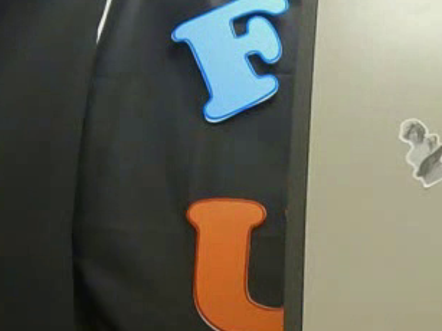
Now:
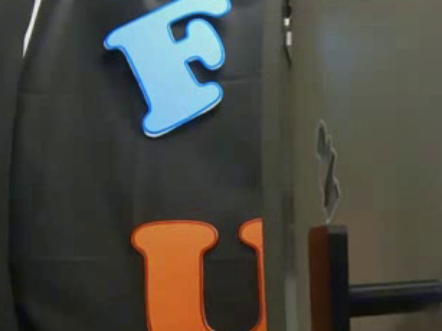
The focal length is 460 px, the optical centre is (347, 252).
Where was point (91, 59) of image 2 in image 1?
[159, 49]
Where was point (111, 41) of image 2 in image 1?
[178, 33]
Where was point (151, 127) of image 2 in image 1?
[212, 113]
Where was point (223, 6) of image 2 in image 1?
[281, 5]
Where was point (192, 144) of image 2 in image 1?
[248, 130]
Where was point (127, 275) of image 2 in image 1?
[180, 246]
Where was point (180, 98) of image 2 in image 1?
[239, 88]
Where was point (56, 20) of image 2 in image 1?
[127, 13]
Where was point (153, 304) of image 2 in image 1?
[201, 274]
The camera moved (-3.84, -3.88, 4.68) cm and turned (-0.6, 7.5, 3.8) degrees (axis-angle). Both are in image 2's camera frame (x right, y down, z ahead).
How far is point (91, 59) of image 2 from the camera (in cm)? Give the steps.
Same point in image 1: (159, 49)
Lens distortion: too large to triangulate
Depth ~ 69.3 cm
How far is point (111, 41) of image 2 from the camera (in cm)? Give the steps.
Same point in image 1: (178, 33)
Lens distortion: too large to triangulate
Depth ~ 69.9 cm
